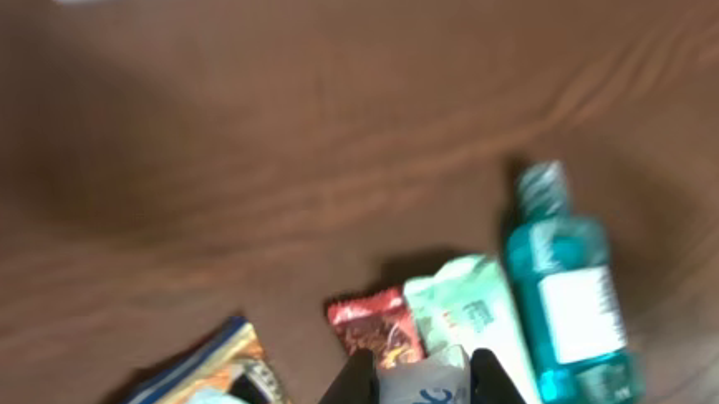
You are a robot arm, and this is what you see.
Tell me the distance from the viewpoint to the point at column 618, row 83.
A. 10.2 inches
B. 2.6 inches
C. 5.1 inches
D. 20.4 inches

D

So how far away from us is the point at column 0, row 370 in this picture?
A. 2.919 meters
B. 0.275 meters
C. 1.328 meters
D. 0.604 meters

B

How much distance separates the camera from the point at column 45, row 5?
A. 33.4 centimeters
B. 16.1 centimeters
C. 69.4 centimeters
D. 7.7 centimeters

A

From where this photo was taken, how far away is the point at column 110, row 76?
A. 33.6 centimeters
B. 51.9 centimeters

A

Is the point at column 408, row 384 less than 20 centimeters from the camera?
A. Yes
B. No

A

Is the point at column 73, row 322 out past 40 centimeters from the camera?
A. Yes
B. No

B

